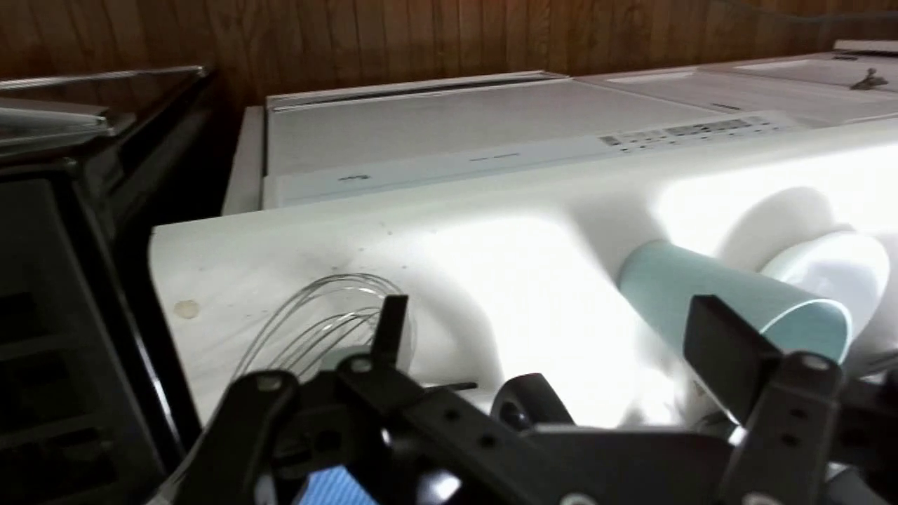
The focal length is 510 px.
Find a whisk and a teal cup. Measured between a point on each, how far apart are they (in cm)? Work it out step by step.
Whisk: at (356, 292), depth ≈ 33.2 cm
Teal cup: at (668, 274), depth ≈ 36.1 cm
Offset across the image ≈ 21.4 cm
Depth offset = 36.1 - 33.2 = 2.9 cm
Distance = sqrt(offset across the image^2 + depth offset^2) = sqrt(21.4^2 + 2.9^2) = 21.6 cm
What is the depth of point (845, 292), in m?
0.467
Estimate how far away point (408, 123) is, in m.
0.730
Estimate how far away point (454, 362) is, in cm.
38.7
